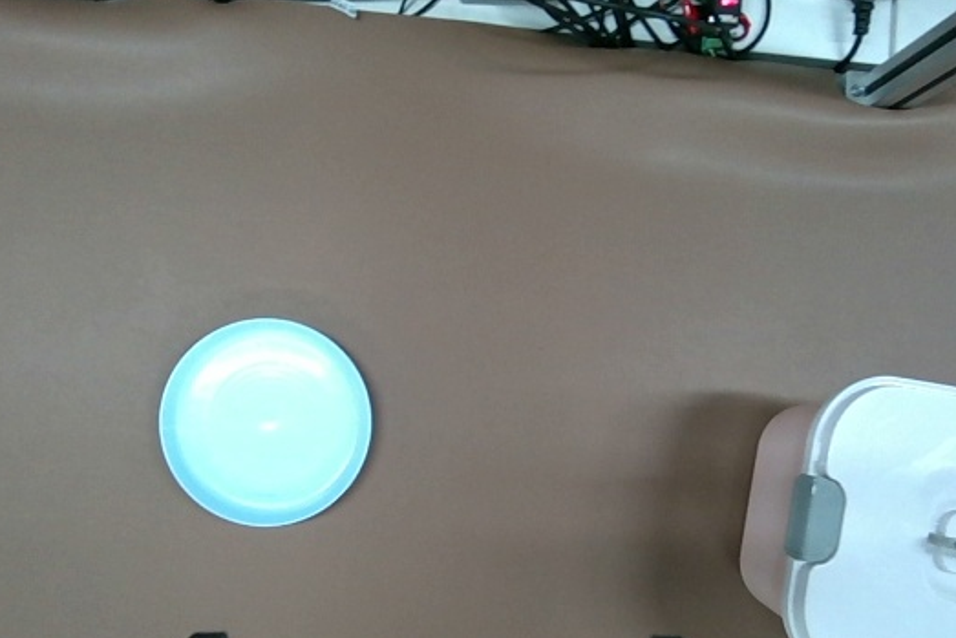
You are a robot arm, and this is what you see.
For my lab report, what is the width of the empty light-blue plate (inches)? Maybe 7.4 inches.
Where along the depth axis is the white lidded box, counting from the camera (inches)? Somewhere near 21.4 inches.
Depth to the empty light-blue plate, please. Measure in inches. Its depth is about 25.3 inches.
